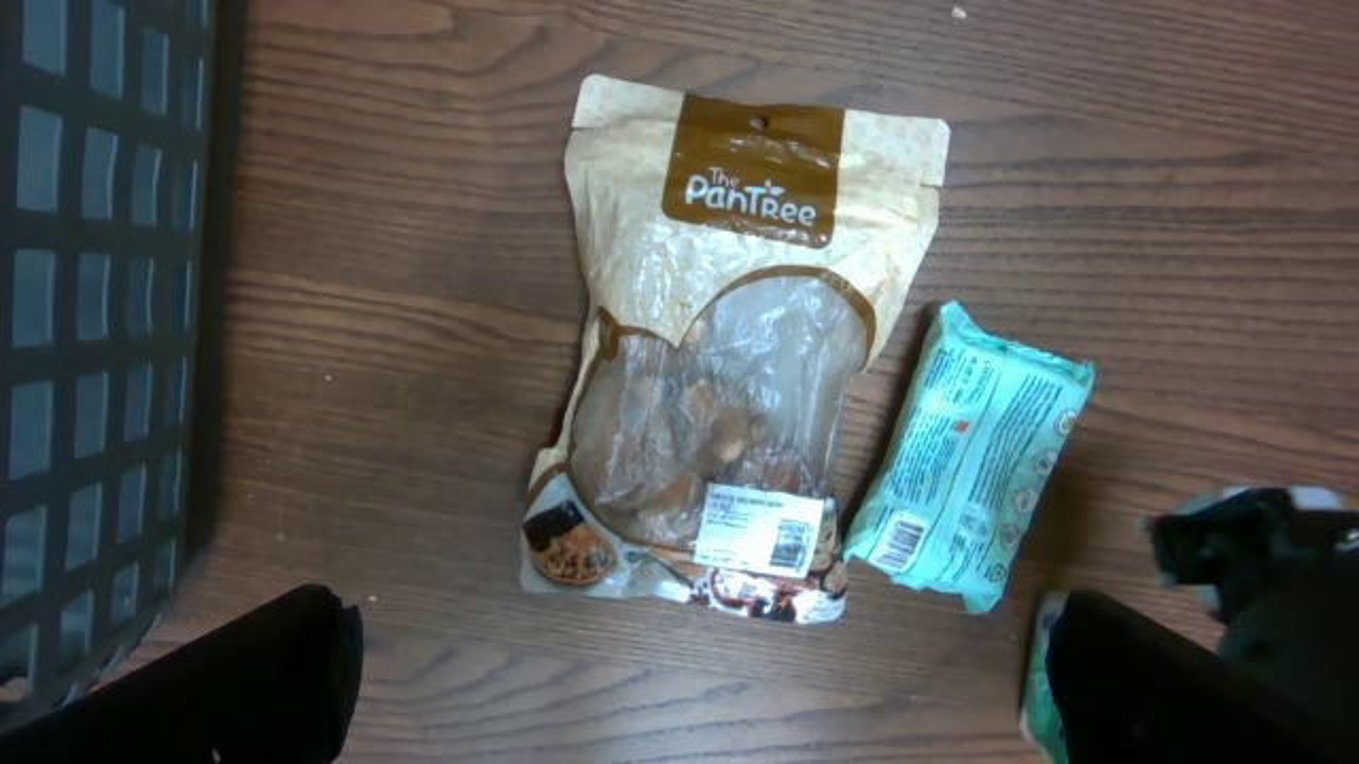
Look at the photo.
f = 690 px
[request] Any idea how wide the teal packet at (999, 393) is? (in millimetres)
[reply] Approx. 71 millimetres
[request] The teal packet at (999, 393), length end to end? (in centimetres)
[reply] Approx. 11.6 centimetres
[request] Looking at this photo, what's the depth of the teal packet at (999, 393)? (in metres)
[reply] Approx. 0.292 metres
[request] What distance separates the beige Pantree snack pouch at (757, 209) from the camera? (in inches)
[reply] Approx. 11.0 inches
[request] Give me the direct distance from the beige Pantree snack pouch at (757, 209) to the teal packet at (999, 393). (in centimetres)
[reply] Approx. 12.9 centimetres
